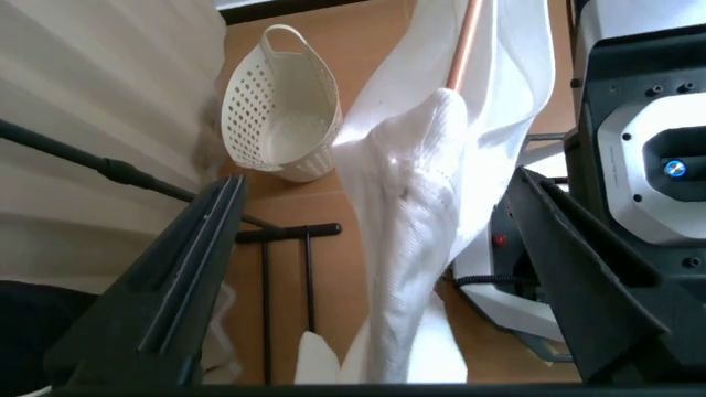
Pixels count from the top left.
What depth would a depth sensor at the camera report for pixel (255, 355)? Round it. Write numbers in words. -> Four feet
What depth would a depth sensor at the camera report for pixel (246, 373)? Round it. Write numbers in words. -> Four feet
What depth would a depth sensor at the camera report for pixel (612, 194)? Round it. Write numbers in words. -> One foot
